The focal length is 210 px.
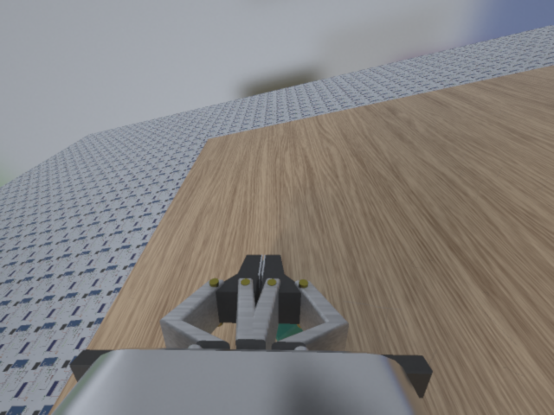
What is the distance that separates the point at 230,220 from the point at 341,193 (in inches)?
5.75

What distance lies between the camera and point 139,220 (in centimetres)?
173.3

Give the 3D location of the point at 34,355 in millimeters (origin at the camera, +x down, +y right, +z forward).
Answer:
(749, -1226, 1041)

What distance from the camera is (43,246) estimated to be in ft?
5.696

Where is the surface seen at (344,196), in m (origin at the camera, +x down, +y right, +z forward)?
(-0.013, 0.084, 0.255)

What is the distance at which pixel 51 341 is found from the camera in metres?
1.081

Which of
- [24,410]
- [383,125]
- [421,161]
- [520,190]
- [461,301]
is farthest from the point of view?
[24,410]

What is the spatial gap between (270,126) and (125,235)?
1.686m

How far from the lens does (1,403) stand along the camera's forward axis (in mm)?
910

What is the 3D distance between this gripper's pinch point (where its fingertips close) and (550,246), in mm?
228

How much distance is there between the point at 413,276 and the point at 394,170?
153 mm

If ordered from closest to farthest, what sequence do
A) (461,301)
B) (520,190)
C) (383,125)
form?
(461,301) → (520,190) → (383,125)

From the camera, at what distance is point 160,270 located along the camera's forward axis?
0.230 metres

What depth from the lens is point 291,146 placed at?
38.5cm

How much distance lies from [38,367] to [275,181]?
155.9cm

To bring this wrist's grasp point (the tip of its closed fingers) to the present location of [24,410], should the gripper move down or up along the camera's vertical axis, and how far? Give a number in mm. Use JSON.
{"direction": "down", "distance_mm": 819}

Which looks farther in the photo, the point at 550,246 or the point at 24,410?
the point at 24,410

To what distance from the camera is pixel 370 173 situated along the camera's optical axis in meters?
0.278

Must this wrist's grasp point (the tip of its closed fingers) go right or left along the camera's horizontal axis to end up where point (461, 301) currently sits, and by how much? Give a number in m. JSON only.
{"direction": "right", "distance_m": 0.142}

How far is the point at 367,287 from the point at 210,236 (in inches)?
7.05

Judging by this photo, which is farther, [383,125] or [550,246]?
[383,125]

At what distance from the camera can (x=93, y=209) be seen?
2033 mm

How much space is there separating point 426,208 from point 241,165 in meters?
0.281

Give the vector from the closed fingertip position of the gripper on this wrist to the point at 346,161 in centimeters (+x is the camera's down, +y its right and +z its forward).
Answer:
(-10.8, 11.3, 18.2)

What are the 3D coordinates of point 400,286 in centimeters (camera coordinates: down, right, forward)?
(6.4, 9.9, 16.5)

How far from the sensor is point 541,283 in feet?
0.484
